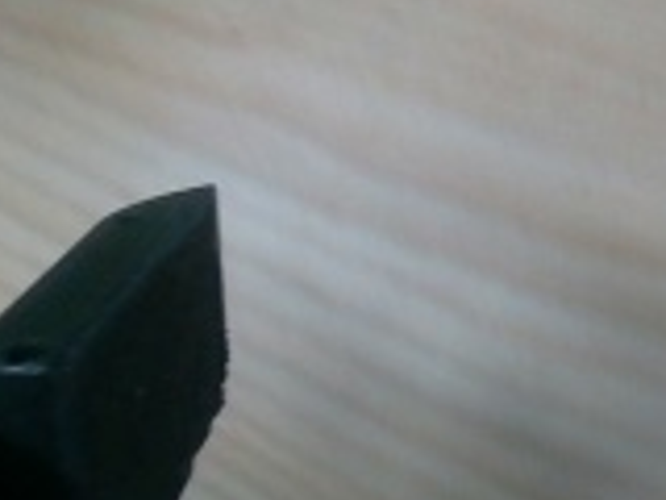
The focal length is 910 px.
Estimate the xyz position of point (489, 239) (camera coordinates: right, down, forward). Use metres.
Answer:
(0.030, -0.002, 0.173)

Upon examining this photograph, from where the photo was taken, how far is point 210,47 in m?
0.20

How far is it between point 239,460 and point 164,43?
9.3cm

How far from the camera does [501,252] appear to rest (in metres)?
0.17

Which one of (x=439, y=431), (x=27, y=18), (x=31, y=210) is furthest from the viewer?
(x=27, y=18)

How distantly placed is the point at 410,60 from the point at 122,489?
0.446 feet

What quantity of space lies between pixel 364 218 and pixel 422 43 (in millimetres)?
45

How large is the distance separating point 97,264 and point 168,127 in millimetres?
113

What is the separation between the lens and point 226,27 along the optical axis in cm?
20.3

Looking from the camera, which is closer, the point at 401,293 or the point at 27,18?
the point at 401,293

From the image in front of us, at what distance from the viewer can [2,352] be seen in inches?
2.78

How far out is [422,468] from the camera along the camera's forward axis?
15.6cm

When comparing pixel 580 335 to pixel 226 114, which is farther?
pixel 226 114

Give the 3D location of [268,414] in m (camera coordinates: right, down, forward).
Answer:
(-0.011, 0.029, 0.163)

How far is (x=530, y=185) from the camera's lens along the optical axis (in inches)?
6.97

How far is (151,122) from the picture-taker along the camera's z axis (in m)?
0.19

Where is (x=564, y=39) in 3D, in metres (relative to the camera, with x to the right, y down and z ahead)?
(0.051, -0.046, 0.193)

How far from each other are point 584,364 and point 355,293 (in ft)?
0.14

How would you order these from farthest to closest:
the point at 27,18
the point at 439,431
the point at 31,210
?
the point at 27,18
the point at 31,210
the point at 439,431

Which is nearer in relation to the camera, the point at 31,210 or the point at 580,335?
the point at 580,335

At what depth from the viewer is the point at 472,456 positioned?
15.6 centimetres

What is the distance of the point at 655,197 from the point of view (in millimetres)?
173
